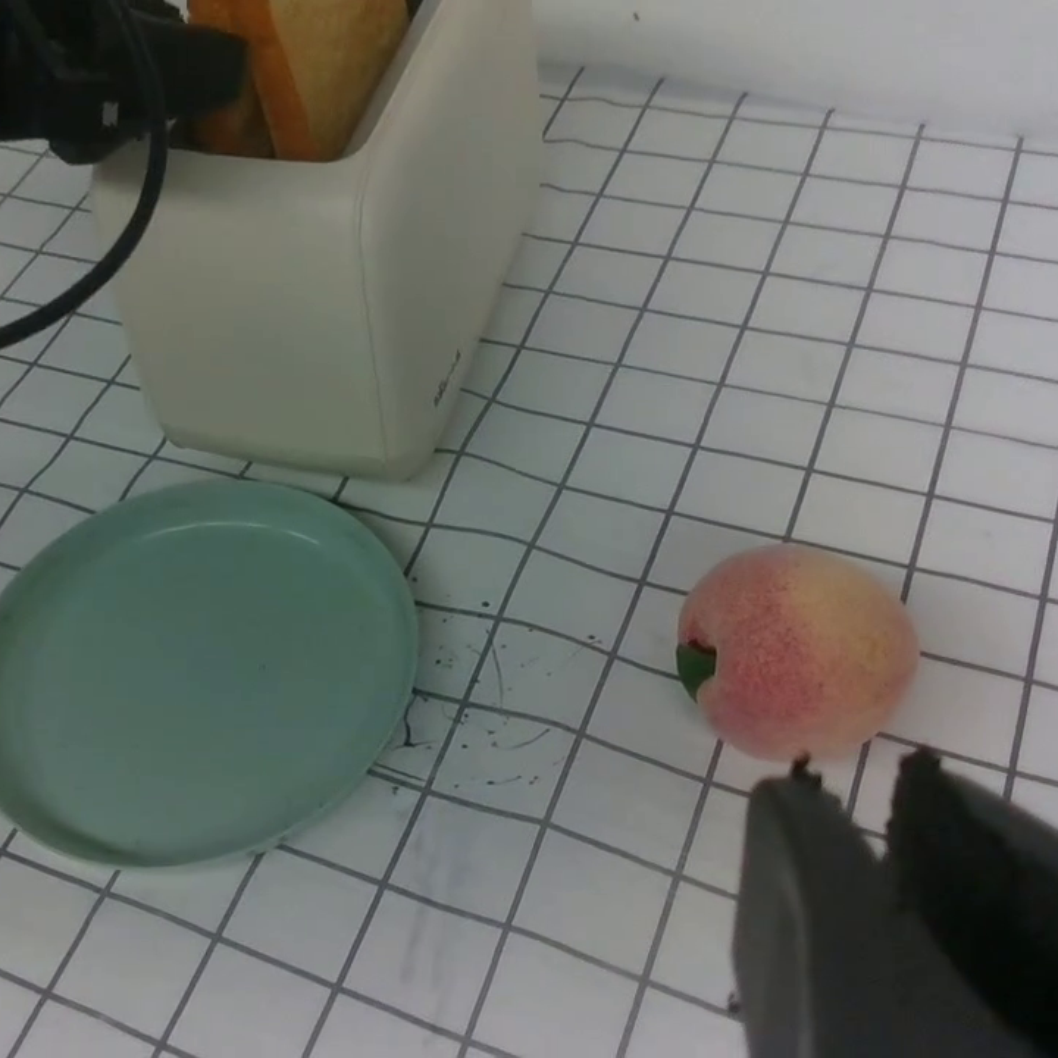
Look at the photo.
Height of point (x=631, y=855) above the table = 0.000 meters.
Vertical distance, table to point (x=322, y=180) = 0.168 meters.
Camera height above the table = 0.446 meters.
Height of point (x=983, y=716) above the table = 0.000 meters.
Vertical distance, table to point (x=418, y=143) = 0.158 meters.
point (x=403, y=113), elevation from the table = 0.168 meters.
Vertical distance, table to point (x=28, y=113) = 0.225 meters.
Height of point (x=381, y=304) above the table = 0.120 meters.
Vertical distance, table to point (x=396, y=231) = 0.140 meters.
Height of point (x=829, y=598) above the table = 0.072 meters.
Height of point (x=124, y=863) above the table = 0.015 meters.
